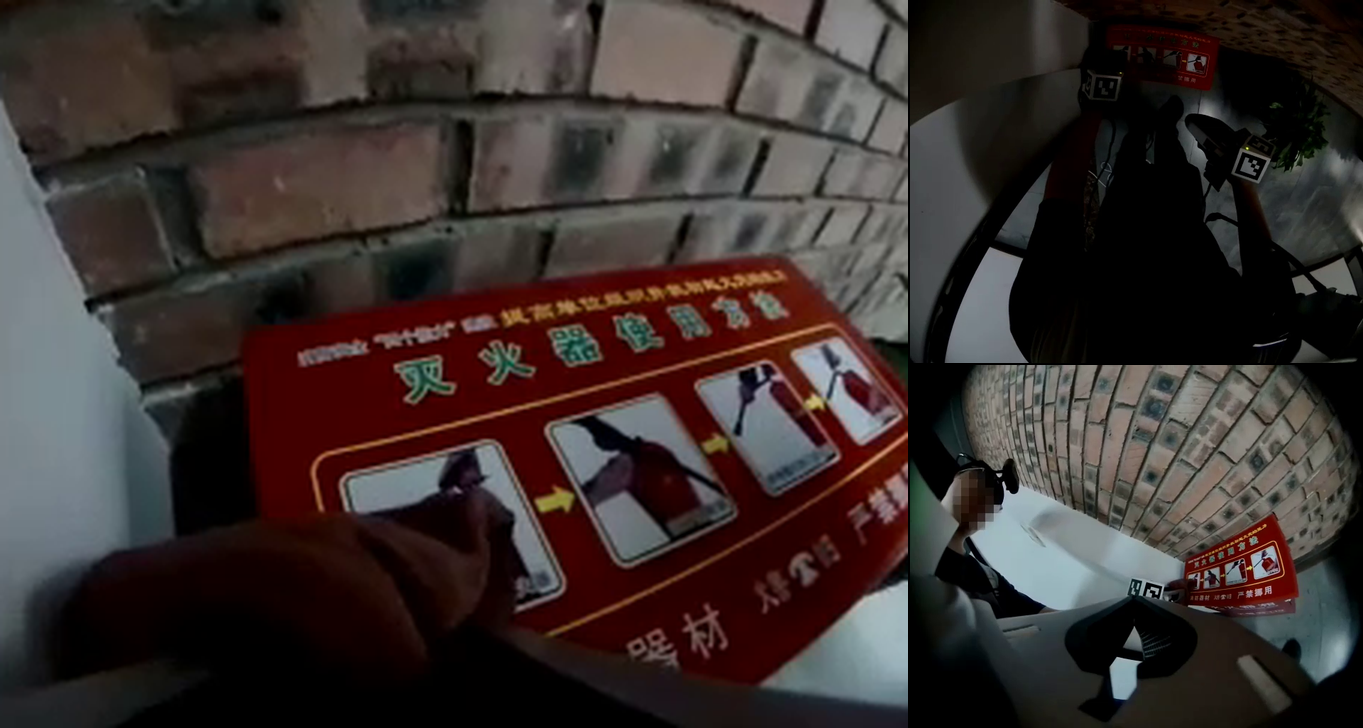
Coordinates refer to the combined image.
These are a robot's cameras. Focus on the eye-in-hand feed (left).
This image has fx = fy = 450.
camera distance: the red box at pixel [632, 449] less than the cloth at pixel [275, 588]? Write 1 for yes and 0 for no.
0
How far does the point at [371, 371] sit from the red box at pixel [632, 449]?
~10.9 centimetres.
Compare the depth of the point at [660, 488] and the point at [445, 518]; which is closer to the camera?
The point at [445, 518].
At what distance from the camera does the point at [154, 533] appear?
~17.5 centimetres.
Calculate the distance from the point at [660, 488] to the cloth at pixel [275, 588].
~14.4 centimetres.
